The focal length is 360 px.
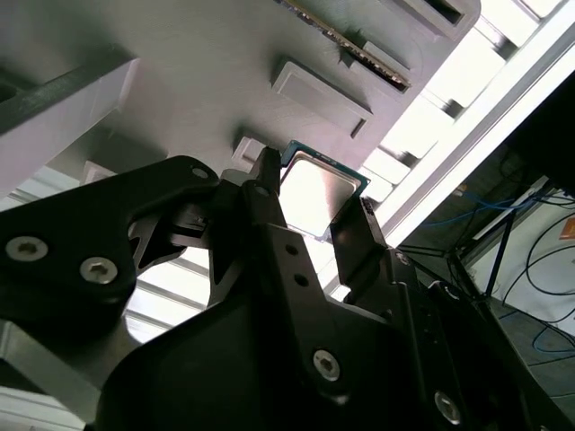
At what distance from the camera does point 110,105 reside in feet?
0.619

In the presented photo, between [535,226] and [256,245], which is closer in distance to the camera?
[256,245]

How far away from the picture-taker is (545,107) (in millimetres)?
1008

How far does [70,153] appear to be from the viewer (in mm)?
220

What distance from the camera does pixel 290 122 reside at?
0.686 ft

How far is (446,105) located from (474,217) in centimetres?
124.3

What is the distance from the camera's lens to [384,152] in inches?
9.09

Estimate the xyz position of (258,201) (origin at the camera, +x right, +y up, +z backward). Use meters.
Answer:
(-0.008, 0.004, -0.106)

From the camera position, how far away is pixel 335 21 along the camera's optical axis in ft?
0.590

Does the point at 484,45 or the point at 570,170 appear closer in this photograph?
the point at 484,45

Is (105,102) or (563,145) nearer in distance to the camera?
(105,102)

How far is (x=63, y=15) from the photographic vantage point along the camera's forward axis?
0.177 meters

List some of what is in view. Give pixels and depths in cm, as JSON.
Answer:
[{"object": "cpu", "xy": [316, 190], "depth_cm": 14.5}]

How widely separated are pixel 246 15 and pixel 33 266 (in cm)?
16.2

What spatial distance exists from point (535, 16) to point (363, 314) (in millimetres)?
199

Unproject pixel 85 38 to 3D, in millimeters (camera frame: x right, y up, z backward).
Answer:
(-104, 91, -183)

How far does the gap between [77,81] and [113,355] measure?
12.5 cm

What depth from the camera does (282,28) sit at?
18.1cm
